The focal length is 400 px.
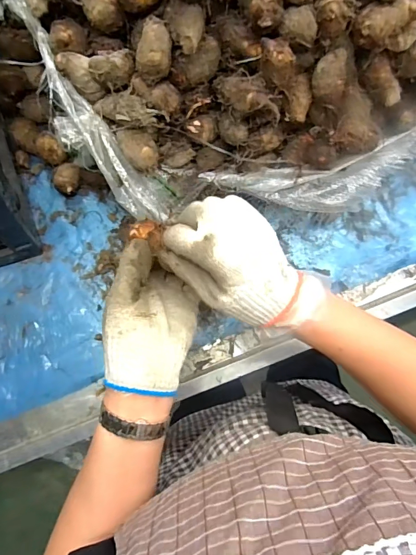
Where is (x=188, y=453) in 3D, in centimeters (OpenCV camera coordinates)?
(-2.4, 21.9, 49.7)

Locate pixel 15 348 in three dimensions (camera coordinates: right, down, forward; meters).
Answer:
(-0.265, 0.098, 0.550)

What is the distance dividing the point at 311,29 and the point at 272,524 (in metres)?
0.421

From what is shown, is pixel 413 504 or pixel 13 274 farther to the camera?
pixel 13 274

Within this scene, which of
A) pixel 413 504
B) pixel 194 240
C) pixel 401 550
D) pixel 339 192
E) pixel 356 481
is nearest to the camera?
pixel 401 550

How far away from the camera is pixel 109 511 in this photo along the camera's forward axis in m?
0.335

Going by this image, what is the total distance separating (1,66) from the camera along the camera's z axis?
52.7 cm

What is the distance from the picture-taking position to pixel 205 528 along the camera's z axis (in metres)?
0.245

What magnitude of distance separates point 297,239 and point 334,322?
0.771 feet

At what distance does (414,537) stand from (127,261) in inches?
10.54

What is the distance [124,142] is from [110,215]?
14.2cm

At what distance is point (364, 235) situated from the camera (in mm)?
573

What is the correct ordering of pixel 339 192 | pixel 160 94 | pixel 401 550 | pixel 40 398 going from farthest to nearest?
pixel 40 398, pixel 339 192, pixel 160 94, pixel 401 550

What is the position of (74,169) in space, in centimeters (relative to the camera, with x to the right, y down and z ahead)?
(-18.4, -14.8, 54.9)

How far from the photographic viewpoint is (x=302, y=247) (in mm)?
565

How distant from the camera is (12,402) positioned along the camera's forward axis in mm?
538

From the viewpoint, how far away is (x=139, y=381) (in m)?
0.337

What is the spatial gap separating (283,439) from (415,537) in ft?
0.402

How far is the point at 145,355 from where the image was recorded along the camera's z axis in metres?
0.338

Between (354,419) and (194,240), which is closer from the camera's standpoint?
(194,240)

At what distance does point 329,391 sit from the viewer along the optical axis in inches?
24.64

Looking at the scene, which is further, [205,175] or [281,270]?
[205,175]

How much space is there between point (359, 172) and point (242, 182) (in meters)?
0.143
